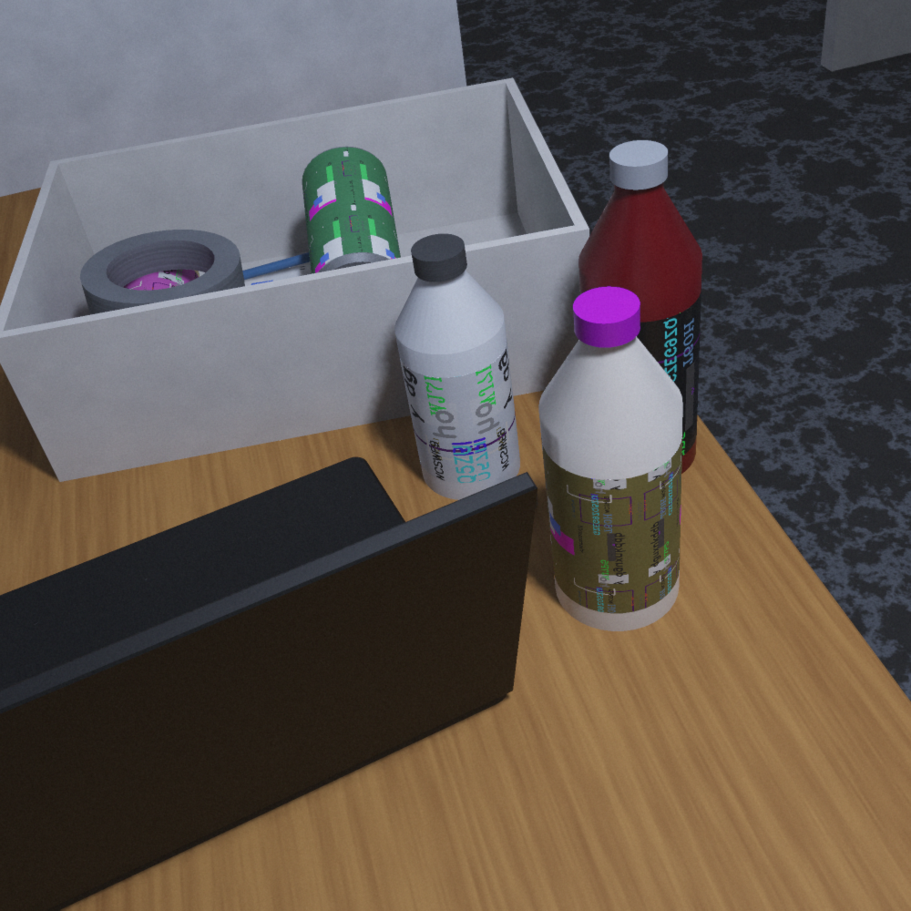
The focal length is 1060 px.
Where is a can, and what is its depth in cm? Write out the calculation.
Location: (348, 209)
Endpoints: (305, 213), (390, 199)
Apparent span = √((390 − 305)² + (213 − 199)²) = 86 px
True span ≈ 6.3 cm
Distance from the camera = focal length × true span ÷ apparent span = 1060 × 6.3 ÷ 86 = 77.7 cm
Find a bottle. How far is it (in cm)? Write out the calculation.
Location: (613, 469)
Endpoints: (543, 457), (681, 460)
Apparent span = √((681 − 543)² + (460 − 457)²) = 138 px
True span ≈ 6.7 cm
Distance from the camera = focal length × true span ÷ apparent span = 1060 × 6.7 ÷ 138 = 51.5 cm
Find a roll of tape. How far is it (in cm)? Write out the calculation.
Location: (157, 259)
Endpoints: (81, 280), (239, 251)
Apparent span = √((239 − 81)² + (280 − 251)²) = 161 px
True span ≈ 11.1 cm
Distance from the camera = focal length × true span ÷ apparent span = 1060 × 11.1 ÷ 161 = 73.1 cm
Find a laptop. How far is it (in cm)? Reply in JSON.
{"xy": [243, 669], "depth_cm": 38.9}
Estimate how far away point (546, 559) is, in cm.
62.2
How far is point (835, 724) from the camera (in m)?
0.517
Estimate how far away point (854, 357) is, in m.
1.799
